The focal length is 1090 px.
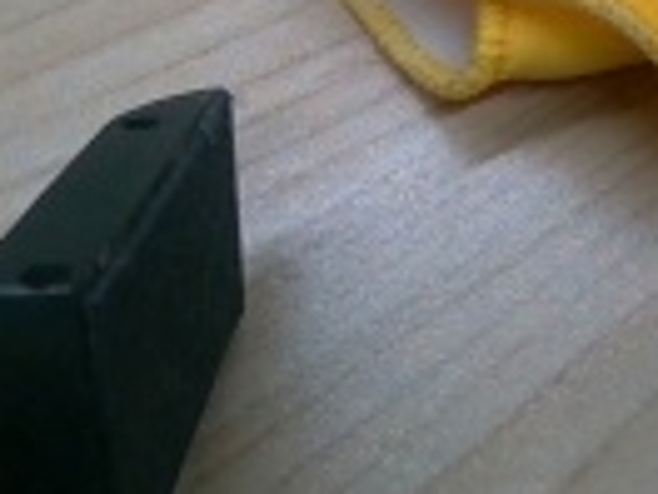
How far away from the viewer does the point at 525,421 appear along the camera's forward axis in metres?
0.103

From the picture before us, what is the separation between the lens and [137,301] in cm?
7.4

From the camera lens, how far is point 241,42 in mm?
121

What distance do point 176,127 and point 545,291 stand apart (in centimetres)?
4.2

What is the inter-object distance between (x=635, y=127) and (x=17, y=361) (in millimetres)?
70

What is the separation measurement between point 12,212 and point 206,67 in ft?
0.082

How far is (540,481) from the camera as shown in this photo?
0.331 feet

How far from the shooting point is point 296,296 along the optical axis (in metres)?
0.110

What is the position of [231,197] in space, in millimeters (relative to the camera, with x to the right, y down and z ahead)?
(-8, -5, 96)

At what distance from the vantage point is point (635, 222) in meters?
0.109

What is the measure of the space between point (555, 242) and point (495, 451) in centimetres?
2.2

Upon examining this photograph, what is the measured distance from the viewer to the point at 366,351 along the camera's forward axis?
0.107 m

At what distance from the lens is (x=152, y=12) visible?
124 mm

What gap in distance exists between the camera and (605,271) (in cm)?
10.7

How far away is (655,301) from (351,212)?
0.032m

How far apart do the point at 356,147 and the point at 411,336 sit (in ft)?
0.070

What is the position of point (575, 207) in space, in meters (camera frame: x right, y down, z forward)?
(0.025, -0.004, 0.110)

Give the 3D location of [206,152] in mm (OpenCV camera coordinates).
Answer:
(-9, -8, 86)
